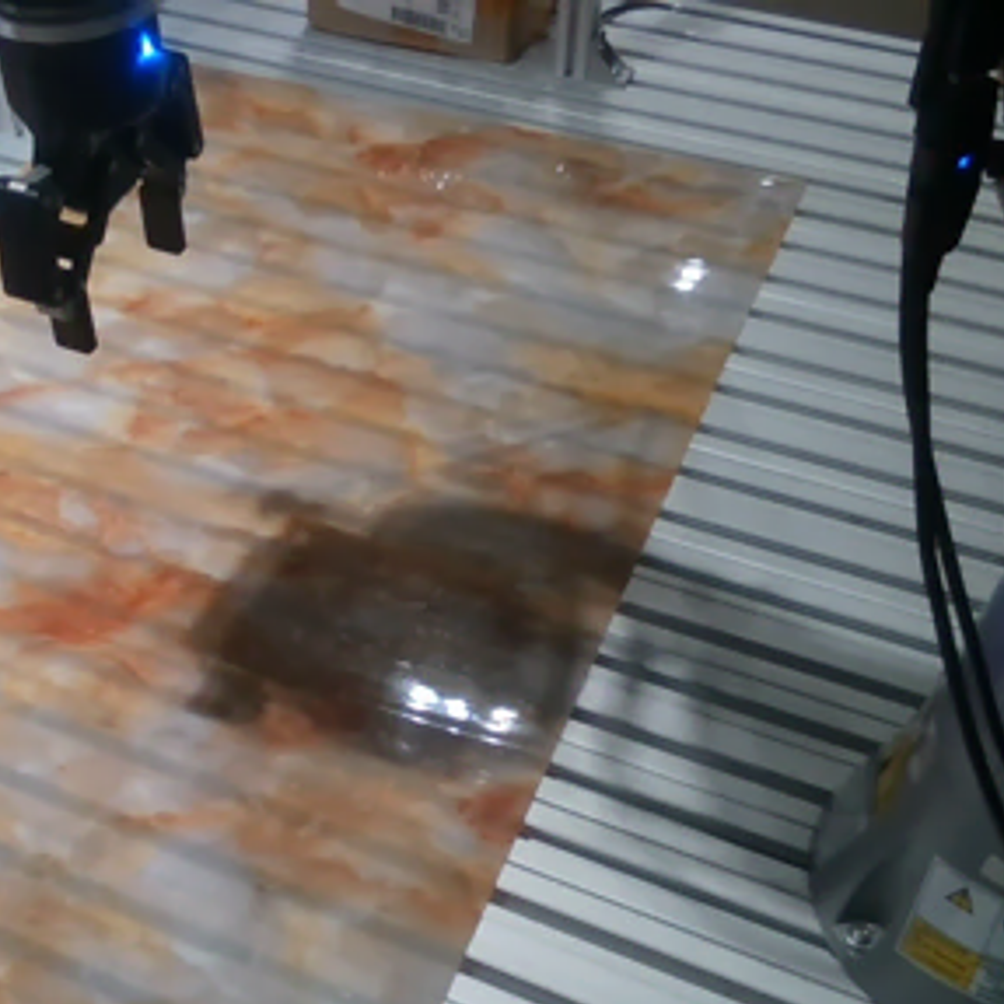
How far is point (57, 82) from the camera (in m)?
0.705
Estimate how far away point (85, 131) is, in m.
0.724
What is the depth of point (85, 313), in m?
0.786
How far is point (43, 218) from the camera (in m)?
0.726
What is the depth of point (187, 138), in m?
0.823
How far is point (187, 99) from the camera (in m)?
0.808
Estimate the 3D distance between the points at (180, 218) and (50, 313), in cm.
10.1
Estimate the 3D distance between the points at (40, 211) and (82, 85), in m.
0.058
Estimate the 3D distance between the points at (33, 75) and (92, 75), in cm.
2.7
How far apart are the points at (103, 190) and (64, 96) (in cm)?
5.4
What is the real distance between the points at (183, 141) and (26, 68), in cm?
13.3
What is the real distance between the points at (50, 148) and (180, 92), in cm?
9.8
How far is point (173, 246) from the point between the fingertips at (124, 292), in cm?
4.3
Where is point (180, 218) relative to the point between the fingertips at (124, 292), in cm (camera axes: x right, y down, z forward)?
2.8, -4.0, 0.7
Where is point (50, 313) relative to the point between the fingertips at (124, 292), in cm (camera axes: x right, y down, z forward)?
-2.9, 2.1, -5.0
